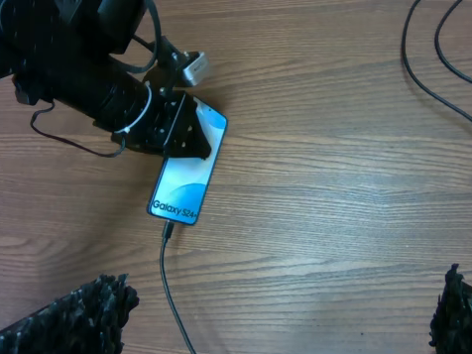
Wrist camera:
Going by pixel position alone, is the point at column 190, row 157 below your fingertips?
No.

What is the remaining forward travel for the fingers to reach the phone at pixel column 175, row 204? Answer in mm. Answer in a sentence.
The approach-axis offset between the TCP and the phone at pixel column 175, row 204 is 288 mm.

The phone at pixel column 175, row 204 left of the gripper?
yes

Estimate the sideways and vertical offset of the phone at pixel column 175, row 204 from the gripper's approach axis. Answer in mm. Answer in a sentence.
The in-plane displacement from the gripper axis to the phone at pixel column 175, row 204 amounts to 144 mm to the left and 133 mm down.

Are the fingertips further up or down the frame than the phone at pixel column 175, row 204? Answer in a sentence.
The fingertips are further down in the frame.

